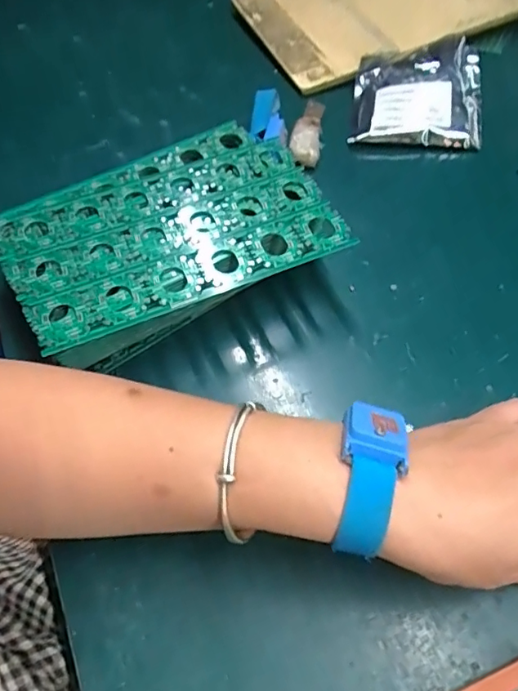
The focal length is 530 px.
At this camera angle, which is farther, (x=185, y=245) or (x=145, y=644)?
(x=185, y=245)

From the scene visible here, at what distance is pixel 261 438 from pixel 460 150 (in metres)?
0.374

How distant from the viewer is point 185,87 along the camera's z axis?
22.49 inches

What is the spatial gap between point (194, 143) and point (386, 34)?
0.979ft

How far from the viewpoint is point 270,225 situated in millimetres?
354

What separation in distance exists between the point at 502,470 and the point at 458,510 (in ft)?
0.098

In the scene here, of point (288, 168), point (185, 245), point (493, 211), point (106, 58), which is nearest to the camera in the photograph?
point (185, 245)

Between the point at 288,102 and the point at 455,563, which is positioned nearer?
the point at 455,563

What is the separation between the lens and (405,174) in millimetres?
479

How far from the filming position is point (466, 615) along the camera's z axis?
10.42 inches

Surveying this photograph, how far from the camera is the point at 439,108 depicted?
482 mm

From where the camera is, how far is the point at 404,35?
0.573 meters

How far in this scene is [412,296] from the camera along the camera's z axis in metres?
0.382

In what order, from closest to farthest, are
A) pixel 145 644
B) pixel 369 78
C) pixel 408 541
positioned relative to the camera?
pixel 408 541 → pixel 145 644 → pixel 369 78

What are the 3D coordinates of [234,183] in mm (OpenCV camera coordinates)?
(-17, -116, 378)

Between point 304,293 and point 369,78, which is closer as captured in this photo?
point 304,293

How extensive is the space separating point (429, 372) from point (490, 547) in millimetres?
142

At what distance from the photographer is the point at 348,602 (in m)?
0.268

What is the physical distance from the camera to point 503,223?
0.433m

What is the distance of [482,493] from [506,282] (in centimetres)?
21.7

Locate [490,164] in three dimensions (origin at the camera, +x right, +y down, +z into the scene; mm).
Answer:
(206, -161, 470)

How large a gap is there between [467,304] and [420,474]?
0.190m

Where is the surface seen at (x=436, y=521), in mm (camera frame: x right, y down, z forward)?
(72, 72, 215)
